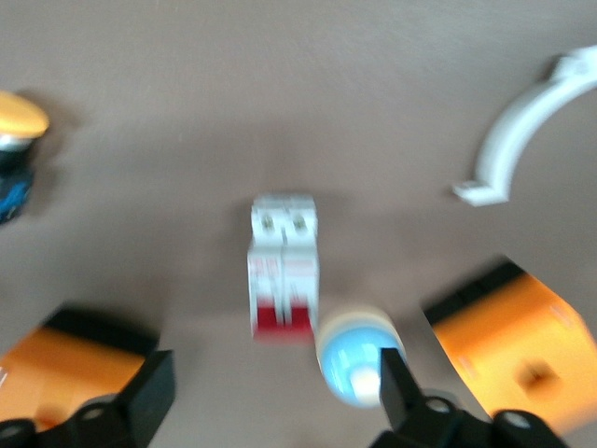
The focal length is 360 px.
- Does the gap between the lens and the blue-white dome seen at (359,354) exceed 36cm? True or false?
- False.
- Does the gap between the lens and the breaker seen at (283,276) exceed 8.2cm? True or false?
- True.
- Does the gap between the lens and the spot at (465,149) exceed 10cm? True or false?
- True.
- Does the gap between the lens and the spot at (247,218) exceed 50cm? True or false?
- False.
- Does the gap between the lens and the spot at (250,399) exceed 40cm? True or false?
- False.
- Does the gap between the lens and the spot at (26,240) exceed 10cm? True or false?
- True.
